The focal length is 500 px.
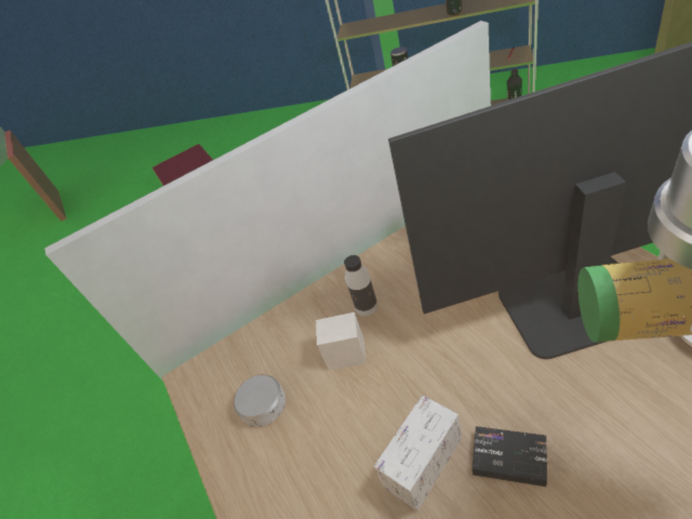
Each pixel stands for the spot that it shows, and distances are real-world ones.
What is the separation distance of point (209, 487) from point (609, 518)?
57.3cm

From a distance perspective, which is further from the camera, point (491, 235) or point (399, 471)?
point (491, 235)

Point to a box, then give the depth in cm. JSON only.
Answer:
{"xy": [510, 455], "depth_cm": 69.4}

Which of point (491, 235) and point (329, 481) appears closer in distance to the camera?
point (491, 235)

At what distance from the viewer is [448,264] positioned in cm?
72.6

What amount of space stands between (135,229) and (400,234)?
0.541m

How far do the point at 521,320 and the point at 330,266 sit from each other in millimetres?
418

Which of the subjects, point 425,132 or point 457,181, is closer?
point 425,132

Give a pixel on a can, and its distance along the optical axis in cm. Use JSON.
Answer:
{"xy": [260, 400], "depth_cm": 83.7}

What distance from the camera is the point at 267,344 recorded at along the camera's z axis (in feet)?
3.158

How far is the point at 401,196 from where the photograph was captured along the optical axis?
2.054 feet

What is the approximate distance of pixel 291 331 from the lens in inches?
38.24

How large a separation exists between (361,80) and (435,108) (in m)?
1.377

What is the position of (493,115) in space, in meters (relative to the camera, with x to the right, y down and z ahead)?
(0.170, -0.166, 0.574)

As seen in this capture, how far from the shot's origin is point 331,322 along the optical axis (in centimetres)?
85.9

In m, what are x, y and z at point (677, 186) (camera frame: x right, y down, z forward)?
(0.221, -0.049, 0.333)

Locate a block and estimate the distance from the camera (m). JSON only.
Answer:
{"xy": [341, 341], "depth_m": 0.830}

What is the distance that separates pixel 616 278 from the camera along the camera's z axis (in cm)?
41.2

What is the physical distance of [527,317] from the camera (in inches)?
33.80

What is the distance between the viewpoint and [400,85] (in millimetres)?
935
